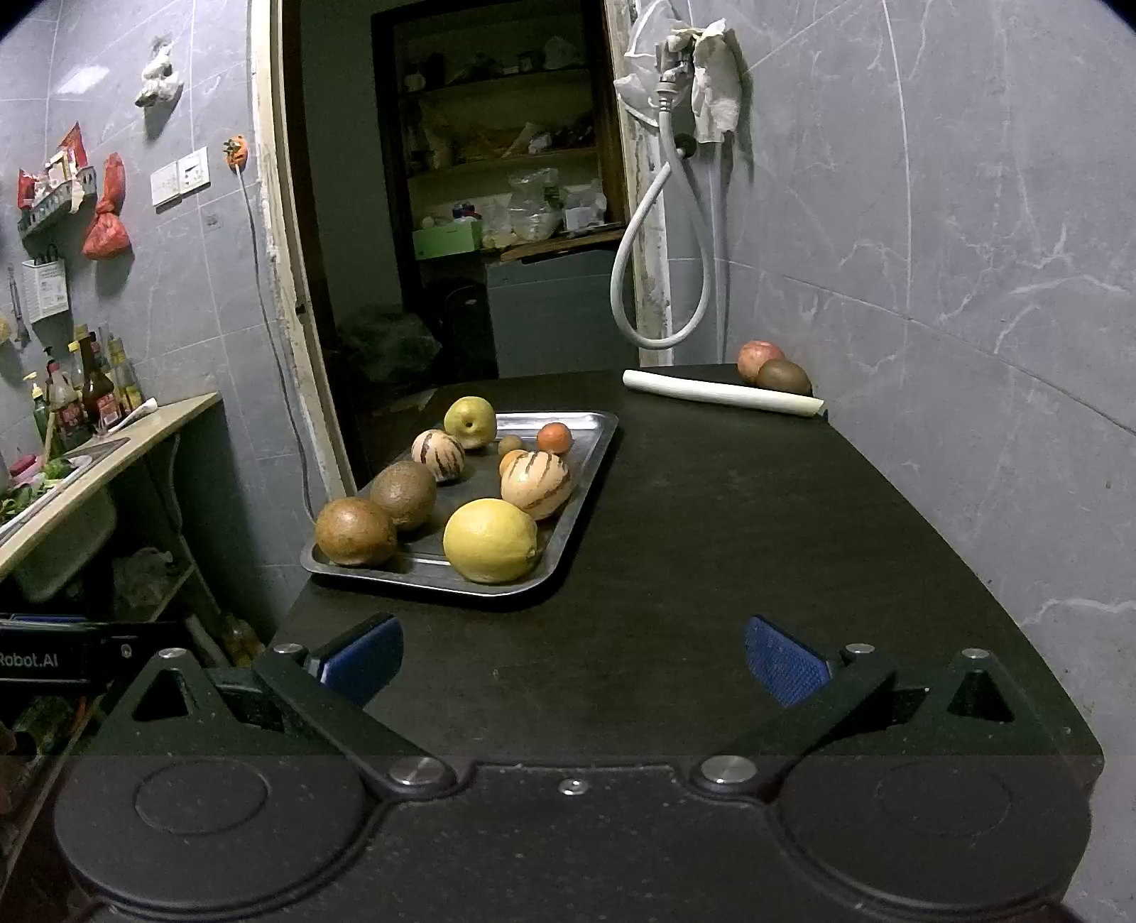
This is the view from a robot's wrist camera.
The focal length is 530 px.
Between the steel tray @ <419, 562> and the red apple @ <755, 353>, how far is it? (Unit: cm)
48.4 cm
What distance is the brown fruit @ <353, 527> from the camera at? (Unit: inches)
13.6 in
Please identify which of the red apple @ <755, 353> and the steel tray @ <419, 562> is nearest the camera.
The steel tray
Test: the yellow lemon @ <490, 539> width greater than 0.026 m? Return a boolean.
True
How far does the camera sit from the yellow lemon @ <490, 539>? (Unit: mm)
318 mm
